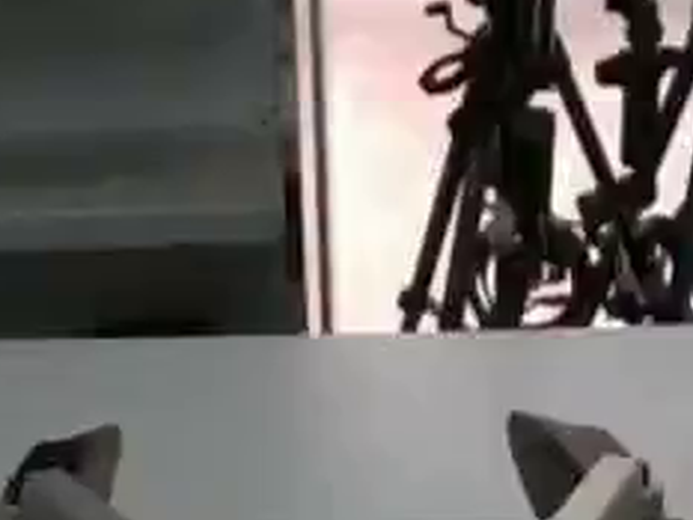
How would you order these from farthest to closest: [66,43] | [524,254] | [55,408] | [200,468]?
[66,43] → [524,254] → [55,408] → [200,468]

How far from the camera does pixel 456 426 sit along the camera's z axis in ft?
1.467

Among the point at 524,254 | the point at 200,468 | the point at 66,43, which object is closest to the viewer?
the point at 200,468

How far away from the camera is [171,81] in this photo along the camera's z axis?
4.367 feet

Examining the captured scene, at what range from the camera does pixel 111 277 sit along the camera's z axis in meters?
1.376

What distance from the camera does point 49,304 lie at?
1383 mm

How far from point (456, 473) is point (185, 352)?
18.5 cm

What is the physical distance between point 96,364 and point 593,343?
0.263 m

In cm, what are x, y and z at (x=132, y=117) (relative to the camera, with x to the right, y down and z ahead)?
(-29.8, -19.7, 134.8)

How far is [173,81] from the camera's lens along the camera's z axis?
1331 mm

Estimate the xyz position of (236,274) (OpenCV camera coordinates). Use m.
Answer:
(-0.156, 0.020, 1.377)

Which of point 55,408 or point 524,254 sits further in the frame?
point 524,254

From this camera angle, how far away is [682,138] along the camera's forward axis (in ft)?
3.873

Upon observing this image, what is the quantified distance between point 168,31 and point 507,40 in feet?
1.561

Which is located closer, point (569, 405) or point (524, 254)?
point (569, 405)

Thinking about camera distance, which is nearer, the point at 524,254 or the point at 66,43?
the point at 524,254

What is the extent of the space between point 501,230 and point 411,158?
1.202ft

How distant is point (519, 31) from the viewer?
109.4cm

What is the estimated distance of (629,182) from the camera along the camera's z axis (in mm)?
1129

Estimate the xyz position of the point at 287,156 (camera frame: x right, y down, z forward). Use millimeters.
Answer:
(-55, -95, 895)

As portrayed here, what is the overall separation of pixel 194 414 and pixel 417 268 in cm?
95.2

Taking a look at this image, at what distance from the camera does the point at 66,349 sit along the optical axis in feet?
1.775

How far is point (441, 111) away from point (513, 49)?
12.22 inches
